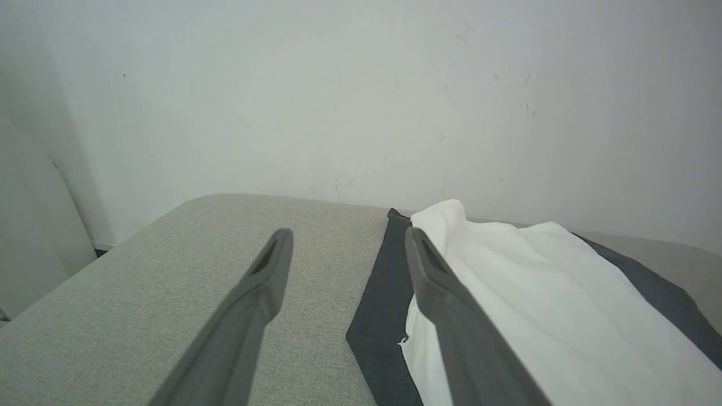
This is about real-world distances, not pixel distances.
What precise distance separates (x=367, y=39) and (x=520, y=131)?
0.38 metres

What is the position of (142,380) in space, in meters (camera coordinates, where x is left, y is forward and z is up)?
(0.177, 0.218, -0.151)

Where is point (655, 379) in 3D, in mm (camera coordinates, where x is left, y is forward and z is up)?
(-264, 228, -163)

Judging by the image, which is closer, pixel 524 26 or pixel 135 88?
pixel 524 26

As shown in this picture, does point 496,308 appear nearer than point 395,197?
Yes

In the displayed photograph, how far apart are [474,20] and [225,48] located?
0.51m

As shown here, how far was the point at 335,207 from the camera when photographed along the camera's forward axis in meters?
0.52

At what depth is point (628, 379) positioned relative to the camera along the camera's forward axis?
0.23m

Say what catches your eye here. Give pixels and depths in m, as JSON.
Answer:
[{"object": "garment", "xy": [535, 305], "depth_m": 0.298}]

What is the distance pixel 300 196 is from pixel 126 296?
0.45 metres

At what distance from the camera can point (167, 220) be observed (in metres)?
0.47

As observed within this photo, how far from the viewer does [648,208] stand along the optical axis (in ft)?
2.10

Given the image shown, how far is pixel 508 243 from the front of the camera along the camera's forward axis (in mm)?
425

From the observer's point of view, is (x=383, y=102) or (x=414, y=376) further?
(x=383, y=102)

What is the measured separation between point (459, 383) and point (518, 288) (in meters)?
0.32

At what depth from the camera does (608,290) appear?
32.8cm

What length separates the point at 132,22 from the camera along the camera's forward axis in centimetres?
58.1

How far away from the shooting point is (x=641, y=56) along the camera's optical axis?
20.29 inches
